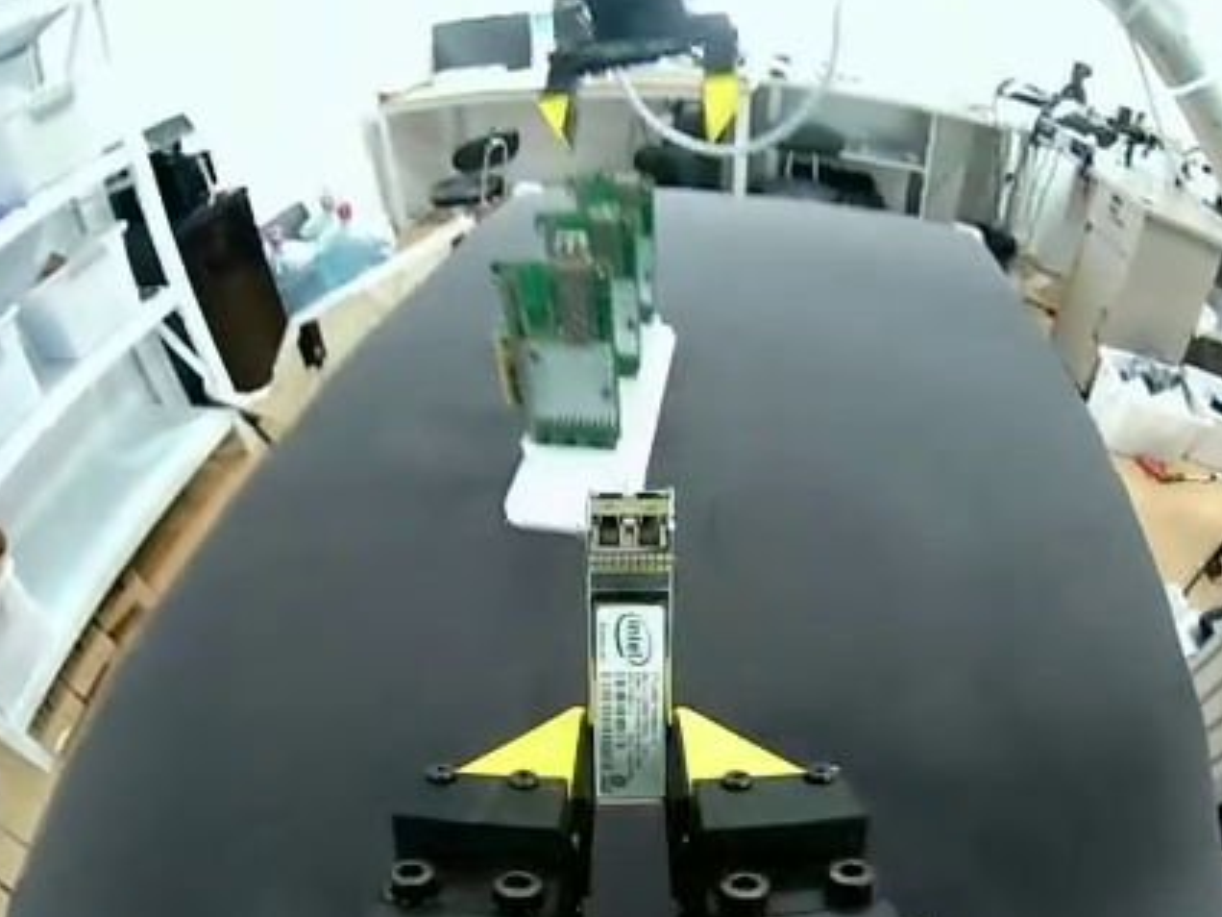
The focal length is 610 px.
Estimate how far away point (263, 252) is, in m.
1.552
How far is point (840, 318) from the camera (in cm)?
54.1
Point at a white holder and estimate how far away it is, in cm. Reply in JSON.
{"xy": [551, 485], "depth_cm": 38.2}
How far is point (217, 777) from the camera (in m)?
0.240
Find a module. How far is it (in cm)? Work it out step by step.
Location: (557, 359)
Edges: (496, 353), (615, 349)
Size in the image = √((615 − 496)² + (353 − 349)²) = 119 px
Actual size ≈ 6.5 cm
Distance = focal length × actual size / size in the image = 610 × 6.5 / 119 = 33.3 cm
